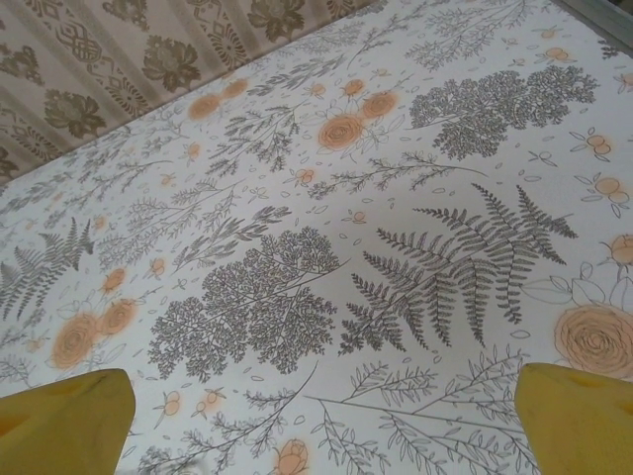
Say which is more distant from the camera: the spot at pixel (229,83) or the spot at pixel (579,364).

The spot at pixel (229,83)

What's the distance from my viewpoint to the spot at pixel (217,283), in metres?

0.296 meters

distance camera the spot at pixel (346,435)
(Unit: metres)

0.212 meters

